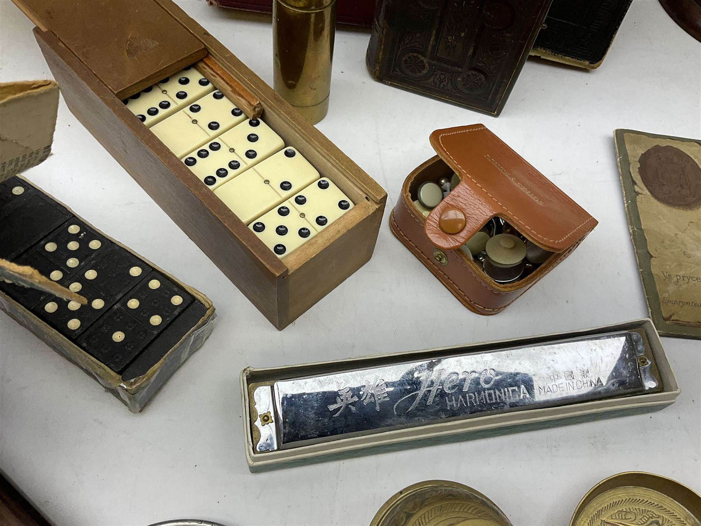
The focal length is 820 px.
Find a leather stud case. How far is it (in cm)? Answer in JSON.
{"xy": [478, 208], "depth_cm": 35.1}
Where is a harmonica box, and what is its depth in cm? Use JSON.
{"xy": [451, 393], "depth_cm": 33.9}
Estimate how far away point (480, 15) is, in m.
0.39
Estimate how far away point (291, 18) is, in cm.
36.4
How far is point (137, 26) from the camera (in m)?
0.38
